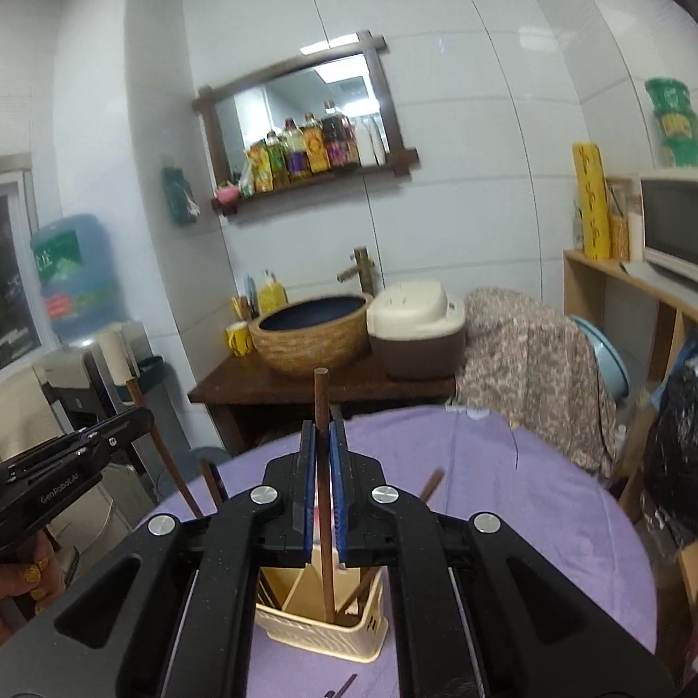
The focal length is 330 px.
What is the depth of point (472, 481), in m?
0.424
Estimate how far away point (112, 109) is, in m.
0.709
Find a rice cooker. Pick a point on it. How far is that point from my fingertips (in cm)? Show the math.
Where the fingertips would meet: pixel (324, 437), depth ~ 12.9 cm
Rice cooker: pixel (417, 337), depth ~ 67.9 cm
Forward = object depth - fingertip depth = 67.9 - 12.9 = 55.0 cm
Right of the fingertips ~ 20.2 cm
Down from the fingertips ~ -5.5 cm
Total distance = sqrt(forward**2 + right**2 + down**2) = sqrt(55.0**2 + 20.2**2 + (-5.5)**2) = 58.8 cm
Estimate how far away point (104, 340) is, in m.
0.791
